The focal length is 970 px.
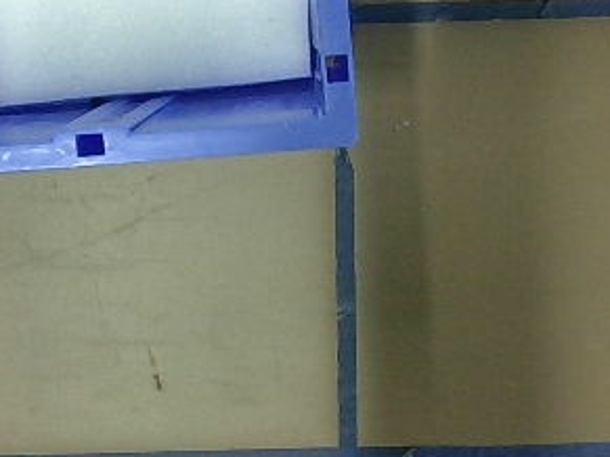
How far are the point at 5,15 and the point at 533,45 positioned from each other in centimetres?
26.6

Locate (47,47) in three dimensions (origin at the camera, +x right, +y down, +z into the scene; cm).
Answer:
(-12.5, -8.8, 46.5)

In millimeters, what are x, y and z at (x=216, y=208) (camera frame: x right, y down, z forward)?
(-47, -11, 519)

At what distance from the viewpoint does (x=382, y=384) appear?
1.775ft

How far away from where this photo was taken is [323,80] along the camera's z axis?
36.6cm

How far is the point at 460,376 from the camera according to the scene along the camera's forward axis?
1.771 ft

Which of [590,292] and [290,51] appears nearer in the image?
[290,51]

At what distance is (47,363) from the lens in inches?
21.26

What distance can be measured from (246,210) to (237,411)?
114mm

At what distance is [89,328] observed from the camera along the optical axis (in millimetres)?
535

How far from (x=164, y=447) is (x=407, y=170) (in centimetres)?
20.5

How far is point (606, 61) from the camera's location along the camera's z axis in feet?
1.638

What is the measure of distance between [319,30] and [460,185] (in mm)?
175

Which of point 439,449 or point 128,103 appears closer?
point 128,103

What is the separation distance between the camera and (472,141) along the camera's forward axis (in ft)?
1.671

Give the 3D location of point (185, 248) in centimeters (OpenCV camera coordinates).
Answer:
(-6.4, 1.1, 52.4)

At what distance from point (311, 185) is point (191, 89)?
0.086 m

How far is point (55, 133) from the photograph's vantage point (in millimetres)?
374

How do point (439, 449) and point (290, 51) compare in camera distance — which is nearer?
point (290, 51)

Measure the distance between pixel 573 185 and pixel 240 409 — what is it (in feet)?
0.716

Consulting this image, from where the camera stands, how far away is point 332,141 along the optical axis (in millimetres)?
367
